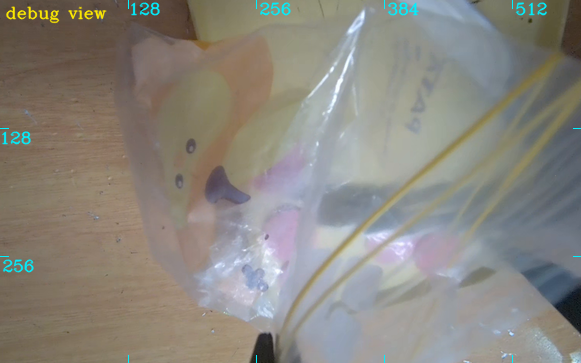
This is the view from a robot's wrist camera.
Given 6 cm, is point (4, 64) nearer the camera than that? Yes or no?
no

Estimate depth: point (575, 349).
around 33.2 cm

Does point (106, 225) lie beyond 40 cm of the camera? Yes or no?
no

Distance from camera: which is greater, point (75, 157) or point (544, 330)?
point (544, 330)

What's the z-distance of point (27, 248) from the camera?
around 17.3 cm

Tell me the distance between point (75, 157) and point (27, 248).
around 8.1 cm

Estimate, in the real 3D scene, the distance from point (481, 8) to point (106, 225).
around 28.8 cm

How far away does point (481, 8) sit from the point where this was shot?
around 18.0 cm

